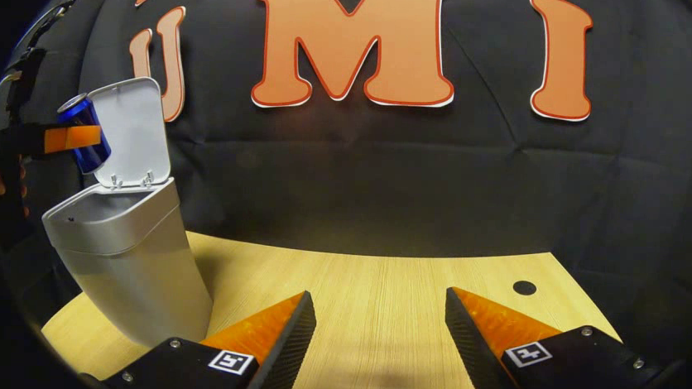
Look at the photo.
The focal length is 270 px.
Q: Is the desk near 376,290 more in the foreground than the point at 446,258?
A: yes
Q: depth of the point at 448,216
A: 48.7 centimeters
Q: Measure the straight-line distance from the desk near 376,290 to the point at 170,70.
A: 67.1 centimeters
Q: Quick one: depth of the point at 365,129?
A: 43.2 centimeters
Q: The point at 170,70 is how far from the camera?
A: 41.8 centimeters
